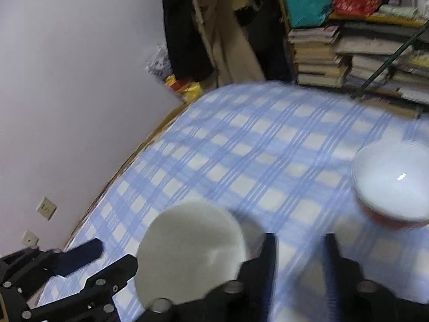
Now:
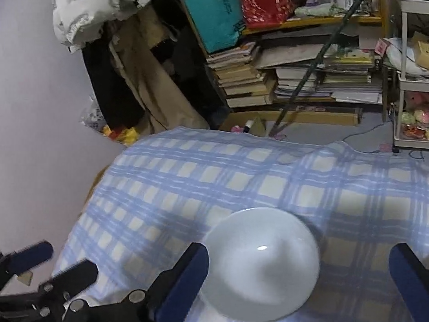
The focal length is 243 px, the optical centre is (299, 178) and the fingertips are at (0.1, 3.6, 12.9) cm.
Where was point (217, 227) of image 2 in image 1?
[367, 148]
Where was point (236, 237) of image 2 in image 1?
[382, 162]
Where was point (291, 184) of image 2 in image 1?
[406, 136]
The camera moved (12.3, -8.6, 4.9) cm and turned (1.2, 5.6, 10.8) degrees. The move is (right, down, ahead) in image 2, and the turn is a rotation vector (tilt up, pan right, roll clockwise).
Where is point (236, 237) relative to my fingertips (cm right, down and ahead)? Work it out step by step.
Match in image 1: (382, 162)
Lens distortion: small
Without the rotation = (382, 162) rotated by (-1.2, -5.6, -10.8) degrees = (352, 155)
Disparity in x = 352 − 236 = 116 px
Pixels from centre = 352 − 299 = 53 px
Depth = (focal length × move right − pixels from centre × move ahead) ÷ disparity = (243 × 12.3 − 53 × 4.9) ÷ 116 = (2988.9 − 259.7) ÷ 116 = 2729.2 ÷ 116 = 23.5 cm
Right of the camera ≈ -6.4 cm
Down from the camera ≈ 6.0 cm
From the fingertips = (right, down, depth) − fingertips = (-6.4, 6.0, 23.5) − (0.1, 3.6, 12.9) = (-6.5, 2.4, 10.6) cm
Is that point where the fingertips would close? no
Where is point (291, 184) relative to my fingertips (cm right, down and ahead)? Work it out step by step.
Match in image 1: (406, 136)
Lens distortion: too large to triangulate
Depth ≈ 29.4 cm
Right of the camera = (x − centre x) × depth ÷ focal length = (291 − 299) × 29.4 ÷ 243 = -1.0 cm
Down from the camera = (y − centre y) × depth ÷ focal length = (184 − 178) × 29.4 ÷ 243 = 0.7 cm
From the fingertips = (right, down, depth) − fingertips = (-1.0, 0.7, 29.4) − (0.1, 3.6, 12.9) = (-1.1, -2.9, 16.5) cm
Is that point where the fingertips would close? no
